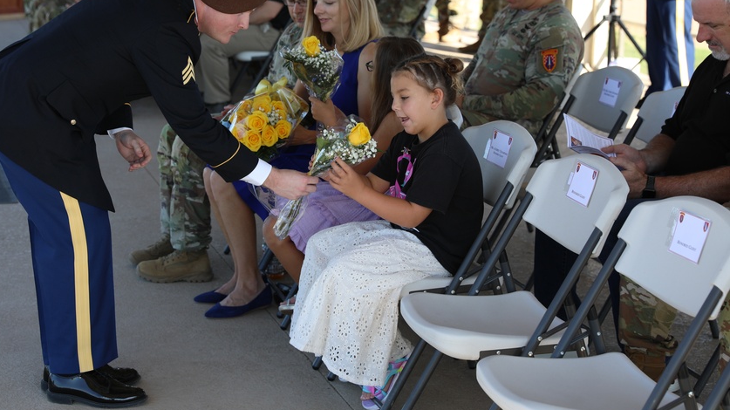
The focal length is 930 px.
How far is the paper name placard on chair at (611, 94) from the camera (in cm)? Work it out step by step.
Endpoints: (614, 79), (606, 105)
Real span: about 11.8 cm
Apparent span = sqrt((614 - 606)^2 + (105 - 79)^2) = 27 px
Depth = focal length * real span / apparent span = 930 * 11.8 / 27 = 406.4 cm
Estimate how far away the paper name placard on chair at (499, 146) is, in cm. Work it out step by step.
Endpoints: (502, 132), (492, 163)
Real span: about 11.5 cm
Apparent span = sqrt((502 - 492)^2 + (163 - 132)^2) = 33 px
Depth = focal length * real span / apparent span = 930 * 11.5 / 33 = 324.1 cm
